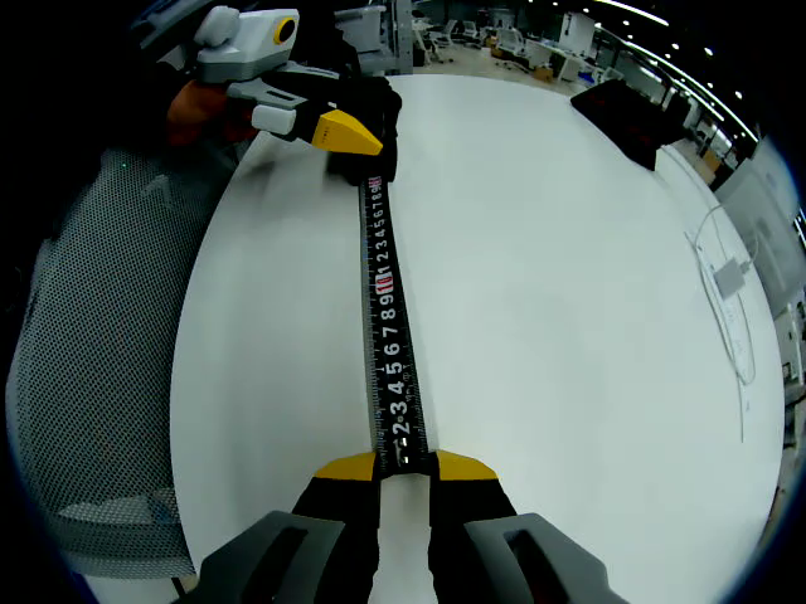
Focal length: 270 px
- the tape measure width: 0.023 m.
